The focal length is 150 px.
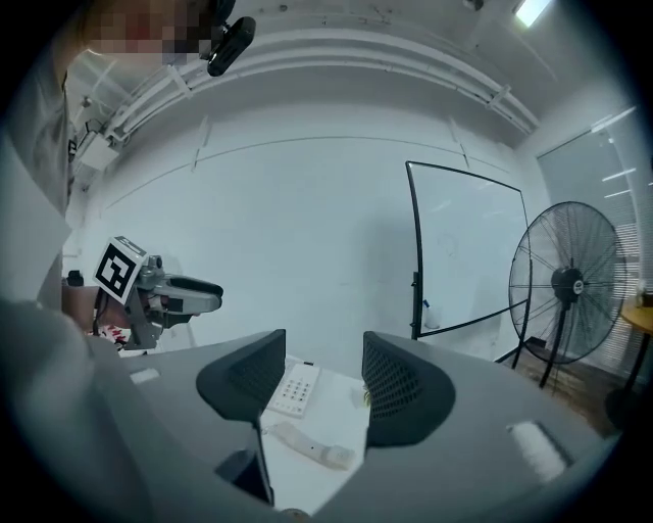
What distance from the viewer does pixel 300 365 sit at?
504mm

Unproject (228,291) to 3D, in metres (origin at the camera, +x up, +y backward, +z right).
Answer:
(-0.236, -0.966, -0.676)

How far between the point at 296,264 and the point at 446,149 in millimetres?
1563

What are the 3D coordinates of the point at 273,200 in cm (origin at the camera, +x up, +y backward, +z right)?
(38.3, -97.4, -34.1)

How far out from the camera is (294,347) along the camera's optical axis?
3.086 ft

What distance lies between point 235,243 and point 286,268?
40.5 cm

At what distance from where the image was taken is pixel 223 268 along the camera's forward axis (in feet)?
3.19

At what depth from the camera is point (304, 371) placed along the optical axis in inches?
18.71

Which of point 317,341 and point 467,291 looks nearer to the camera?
point 467,291

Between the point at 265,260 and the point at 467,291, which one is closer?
the point at 467,291

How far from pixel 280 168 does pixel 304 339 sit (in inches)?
46.70

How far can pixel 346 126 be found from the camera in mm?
984

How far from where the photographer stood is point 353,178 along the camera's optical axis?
96.7 cm

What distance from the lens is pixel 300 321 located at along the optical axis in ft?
3.10

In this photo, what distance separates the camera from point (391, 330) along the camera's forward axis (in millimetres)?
927

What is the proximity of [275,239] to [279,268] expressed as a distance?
18.5 cm

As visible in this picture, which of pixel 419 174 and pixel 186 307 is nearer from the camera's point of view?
pixel 186 307
